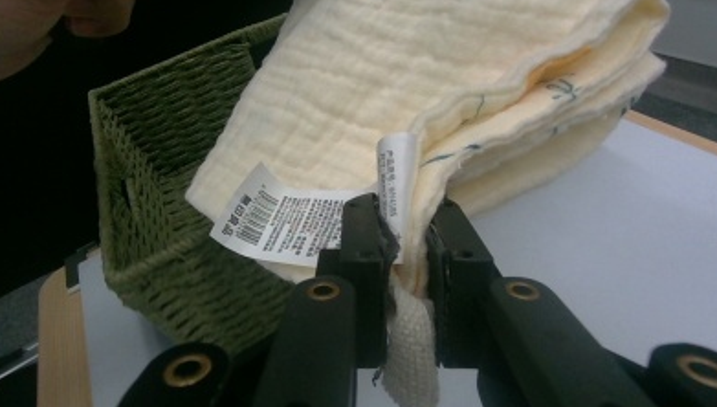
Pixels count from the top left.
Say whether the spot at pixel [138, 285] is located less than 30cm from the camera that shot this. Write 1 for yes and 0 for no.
1

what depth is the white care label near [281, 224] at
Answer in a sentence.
I'd estimate 13.9cm.

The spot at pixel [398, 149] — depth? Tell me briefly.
Depth: 9.9cm.

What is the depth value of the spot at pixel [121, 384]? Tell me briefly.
About 27.6cm from the camera.

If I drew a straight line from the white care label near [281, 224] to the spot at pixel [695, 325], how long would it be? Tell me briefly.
About 26.0cm apart.

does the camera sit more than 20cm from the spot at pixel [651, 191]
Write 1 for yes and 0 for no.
1

